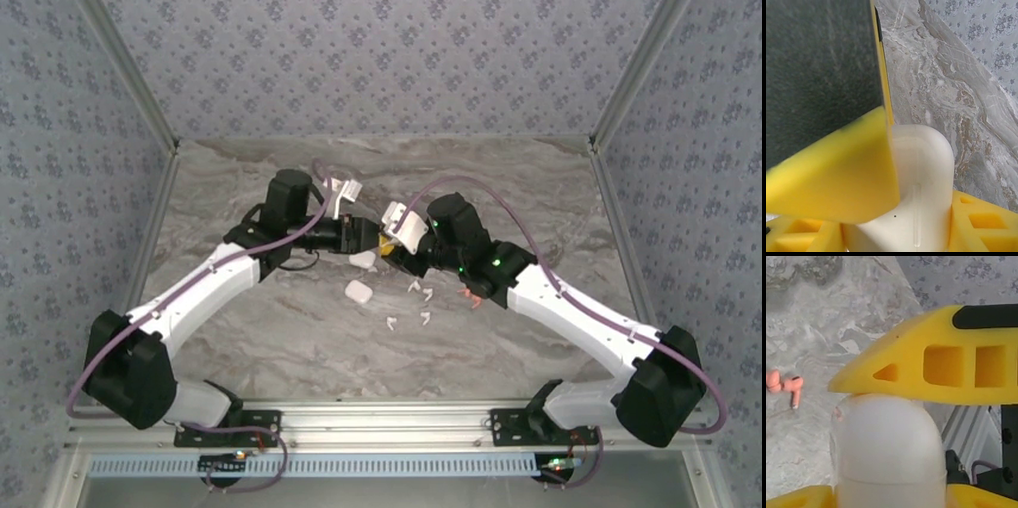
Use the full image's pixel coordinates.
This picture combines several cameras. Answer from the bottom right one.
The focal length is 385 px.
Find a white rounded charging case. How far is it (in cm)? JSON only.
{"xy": [887, 488], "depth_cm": 6.9}
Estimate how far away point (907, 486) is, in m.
0.07
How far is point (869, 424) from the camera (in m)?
0.07
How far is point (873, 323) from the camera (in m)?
0.54
